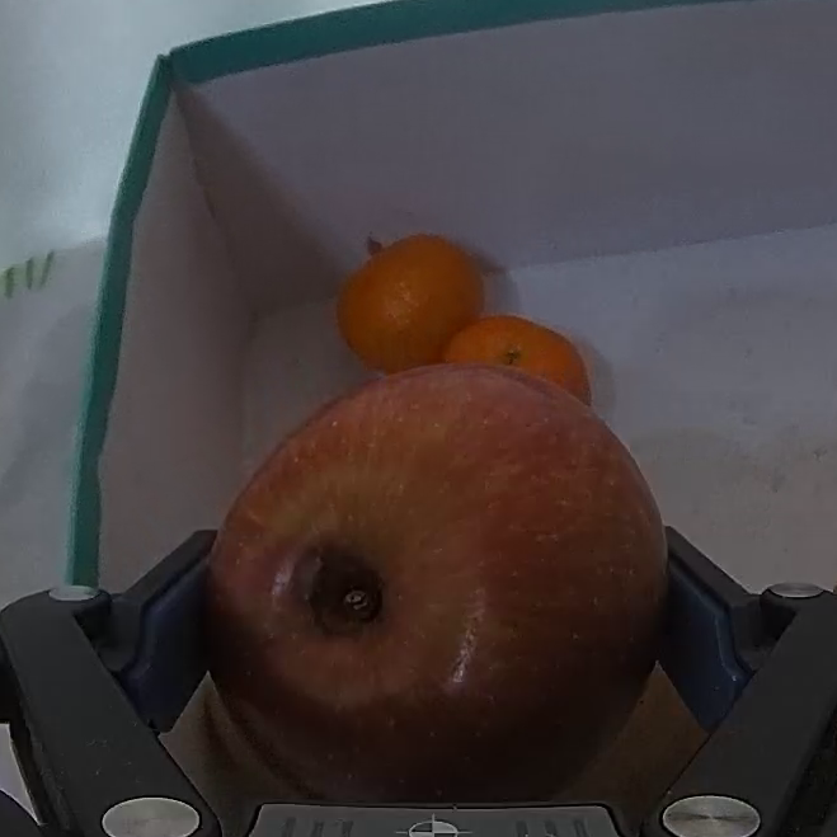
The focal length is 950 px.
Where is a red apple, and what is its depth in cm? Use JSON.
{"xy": [437, 586], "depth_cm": 10.2}
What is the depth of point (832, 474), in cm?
25.7
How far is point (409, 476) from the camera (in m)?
0.110
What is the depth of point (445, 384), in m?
0.121
